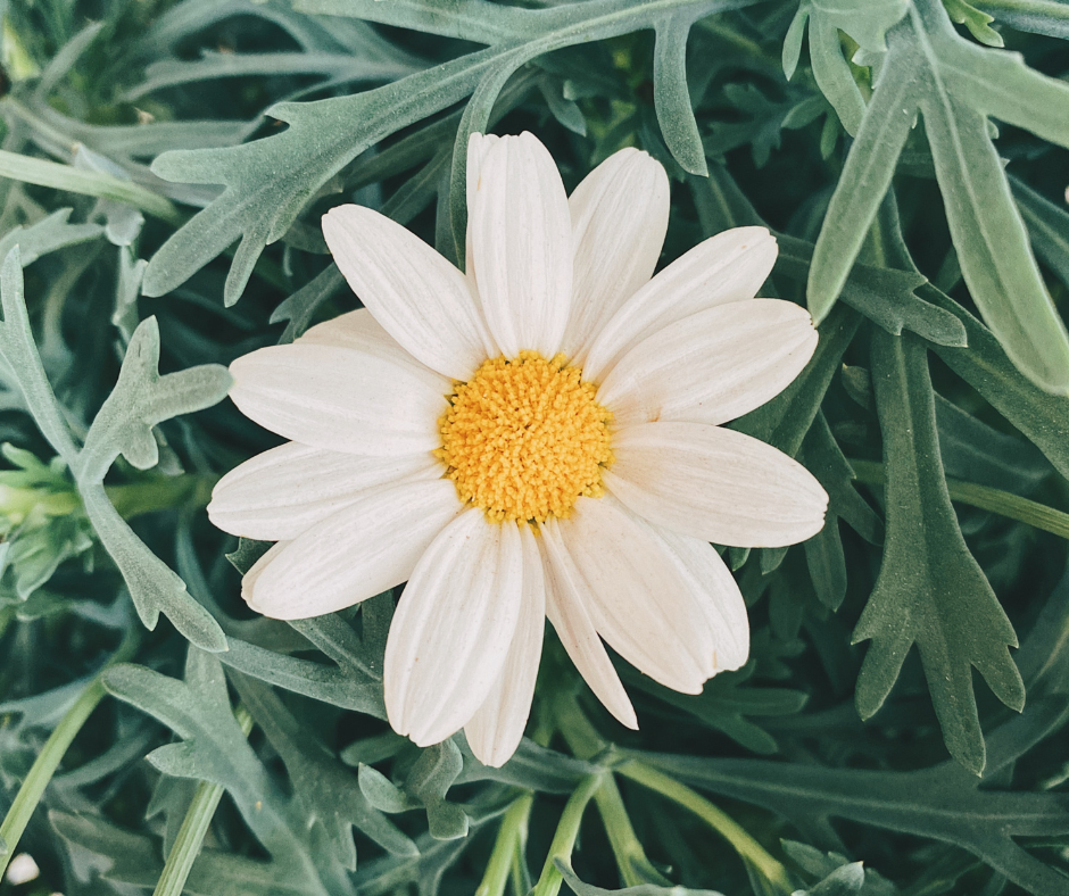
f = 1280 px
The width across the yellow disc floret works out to 1.5 centimetres.
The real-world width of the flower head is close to 5.4 centimetres.
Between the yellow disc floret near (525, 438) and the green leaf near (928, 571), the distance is 4.0 centimetres.
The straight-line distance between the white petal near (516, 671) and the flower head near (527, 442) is 2.0 centimetres.
